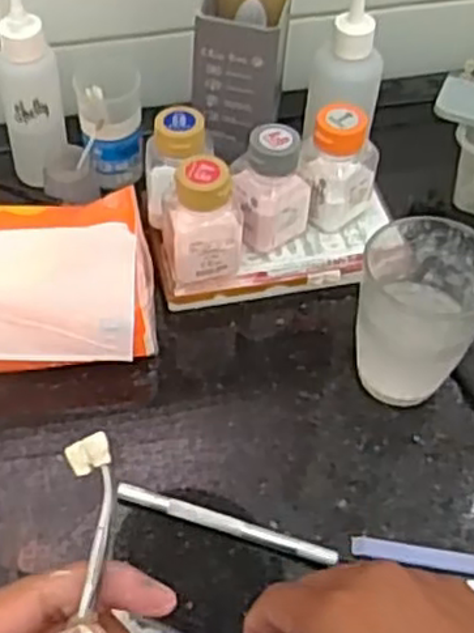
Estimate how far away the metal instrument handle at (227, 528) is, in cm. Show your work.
Opposite edges: (117, 489), (339, 560)
Physical size ≈ 11.8 cm
Size in pixels = √((339 − 117)² + (560 − 489)²) = 233 px
Focal length ≈ 830 px
Distance = focal length × physical size ÷ size in pixels = 830 × 11.8 ÷ 233 = 42.0 cm
